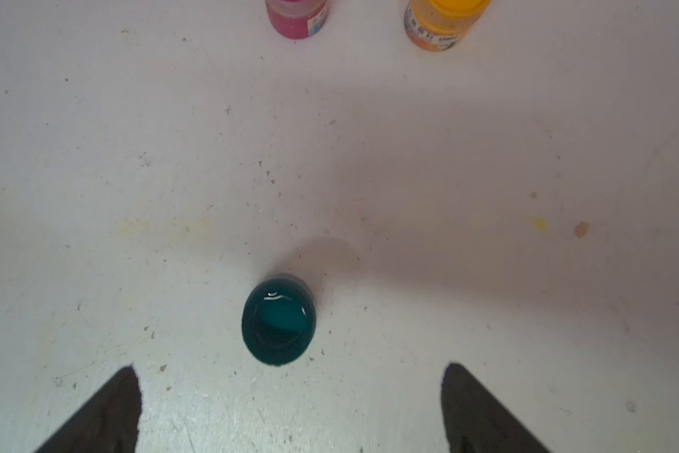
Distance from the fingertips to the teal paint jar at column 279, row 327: 6 cm.
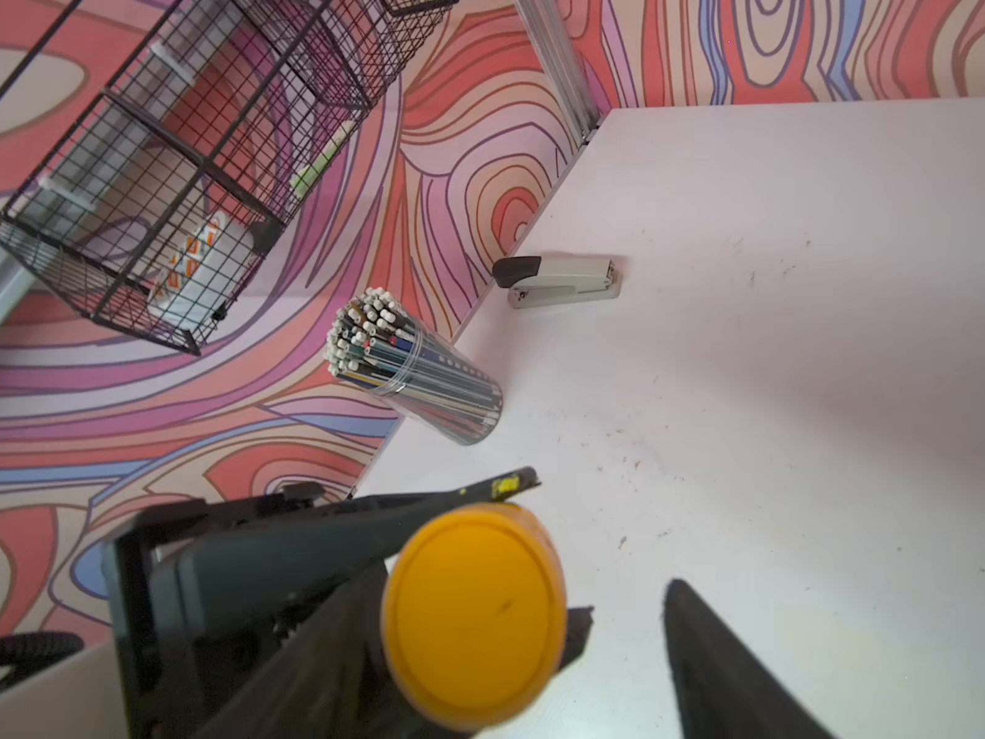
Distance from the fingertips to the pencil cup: 31 cm.
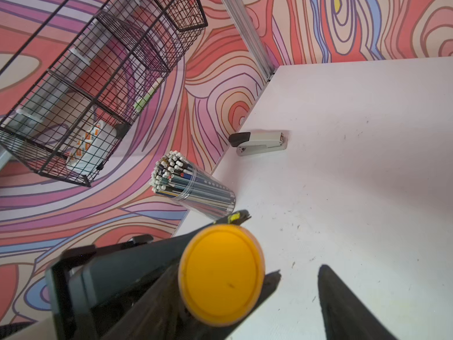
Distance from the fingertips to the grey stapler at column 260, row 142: 41 cm.
